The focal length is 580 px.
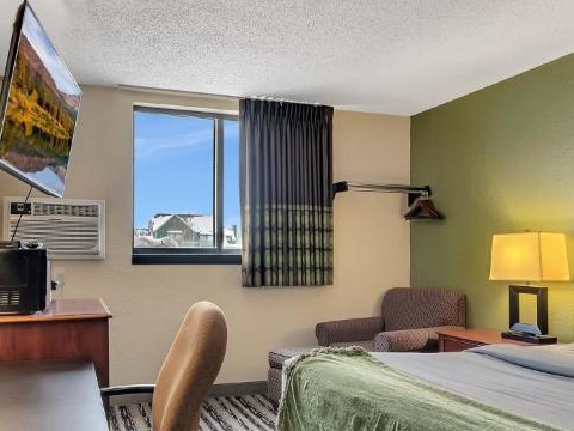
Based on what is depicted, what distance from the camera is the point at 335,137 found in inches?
202

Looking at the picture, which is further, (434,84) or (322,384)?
(434,84)

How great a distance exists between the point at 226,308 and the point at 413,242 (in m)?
1.84

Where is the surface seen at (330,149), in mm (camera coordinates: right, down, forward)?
(359, -552, 5006)

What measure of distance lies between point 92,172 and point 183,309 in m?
1.26

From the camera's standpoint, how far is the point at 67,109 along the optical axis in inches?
123

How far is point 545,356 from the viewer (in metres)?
2.78

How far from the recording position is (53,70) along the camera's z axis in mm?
2749

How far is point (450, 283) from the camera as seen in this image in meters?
4.80

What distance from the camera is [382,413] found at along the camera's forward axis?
1.96 meters

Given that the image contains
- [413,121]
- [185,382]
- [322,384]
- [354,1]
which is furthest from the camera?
[413,121]

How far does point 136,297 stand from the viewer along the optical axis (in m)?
4.40

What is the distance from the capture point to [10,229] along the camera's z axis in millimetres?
4059

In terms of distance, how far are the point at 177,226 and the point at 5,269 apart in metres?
2.28

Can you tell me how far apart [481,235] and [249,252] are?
1797mm

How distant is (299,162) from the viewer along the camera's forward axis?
4878 millimetres

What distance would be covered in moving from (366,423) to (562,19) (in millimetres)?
2514

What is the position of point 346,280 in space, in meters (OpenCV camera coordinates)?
(0.51, 0.58, 5.09)

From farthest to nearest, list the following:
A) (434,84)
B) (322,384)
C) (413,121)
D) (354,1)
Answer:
(413,121), (434,84), (354,1), (322,384)

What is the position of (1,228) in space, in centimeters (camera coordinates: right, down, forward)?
(-204, 9, 405)

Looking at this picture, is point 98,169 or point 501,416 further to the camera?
point 98,169

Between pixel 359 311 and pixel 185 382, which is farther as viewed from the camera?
pixel 359 311

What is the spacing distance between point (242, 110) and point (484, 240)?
2.14 metres
